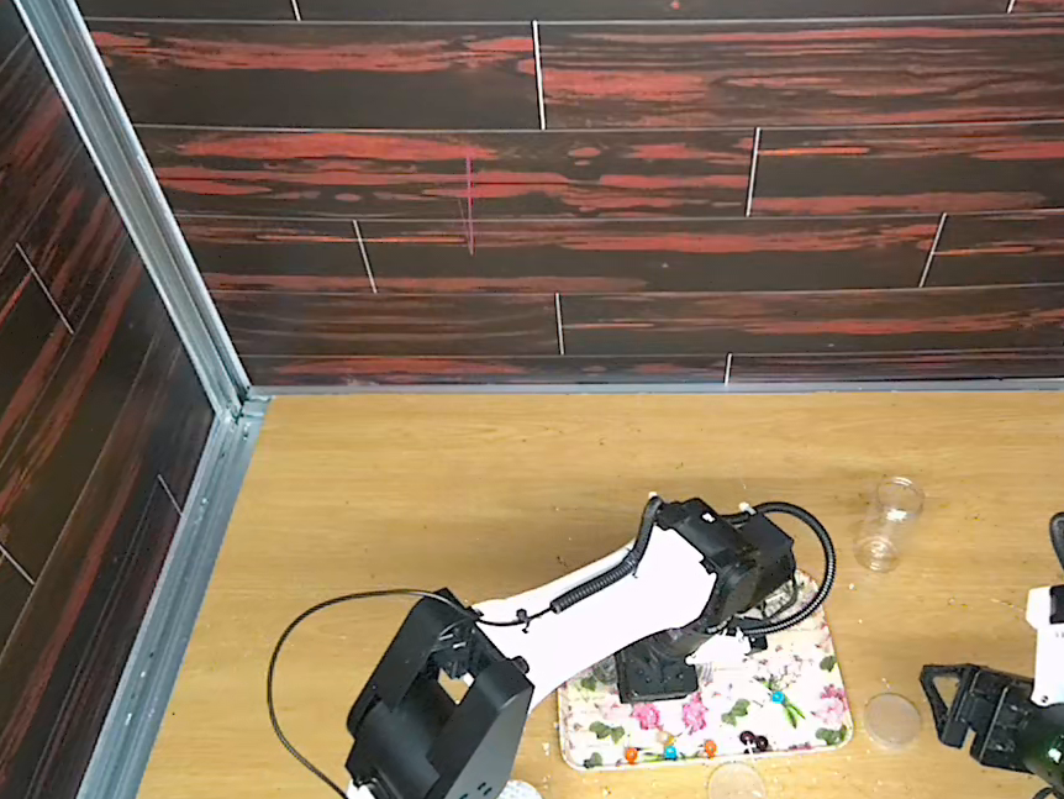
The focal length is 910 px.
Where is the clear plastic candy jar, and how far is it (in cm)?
(894, 503), 99.8 cm
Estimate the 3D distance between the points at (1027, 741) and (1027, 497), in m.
0.528
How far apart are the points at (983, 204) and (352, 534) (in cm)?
82.3
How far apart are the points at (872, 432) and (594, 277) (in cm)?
41.0
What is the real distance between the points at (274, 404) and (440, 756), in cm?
82.0
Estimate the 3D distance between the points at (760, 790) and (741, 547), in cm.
33.6
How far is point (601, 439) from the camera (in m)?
1.168
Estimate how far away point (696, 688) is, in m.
0.801
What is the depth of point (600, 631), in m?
0.573
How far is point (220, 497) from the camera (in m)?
1.140
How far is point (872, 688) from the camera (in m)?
0.950
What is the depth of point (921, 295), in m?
1.123
